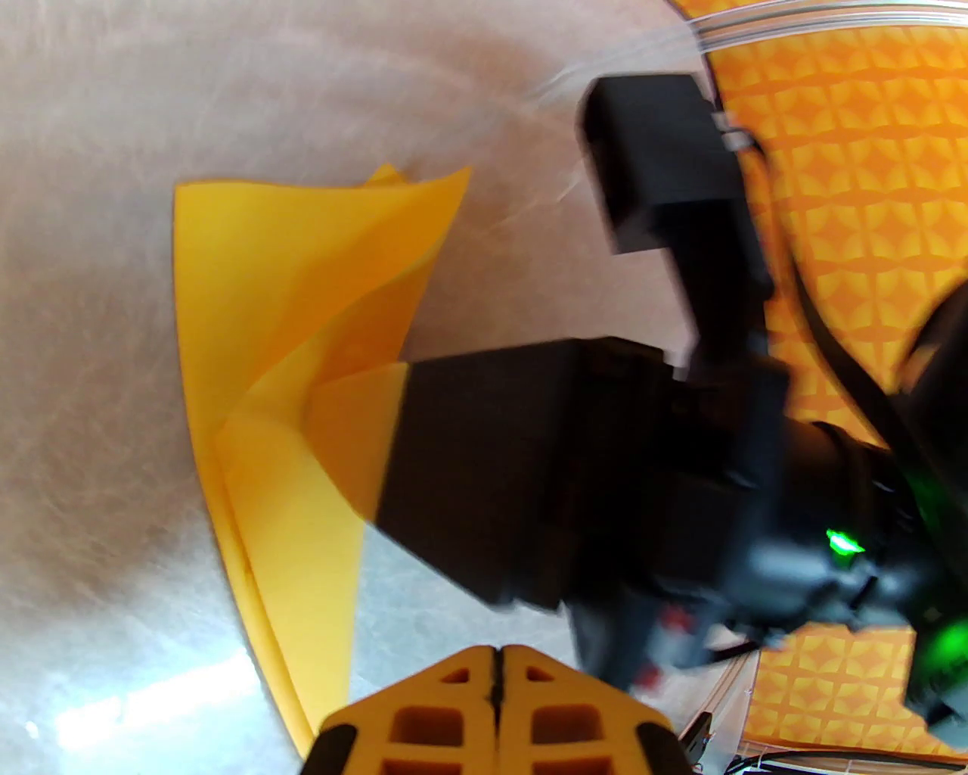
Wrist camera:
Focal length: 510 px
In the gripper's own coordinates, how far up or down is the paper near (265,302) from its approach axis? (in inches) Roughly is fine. You'd move 2 inches up.
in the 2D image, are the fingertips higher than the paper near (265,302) No.
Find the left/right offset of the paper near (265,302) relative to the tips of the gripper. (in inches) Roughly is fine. About 2 inches left.
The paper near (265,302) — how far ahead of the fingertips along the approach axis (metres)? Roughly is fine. Something like 0.06 metres.
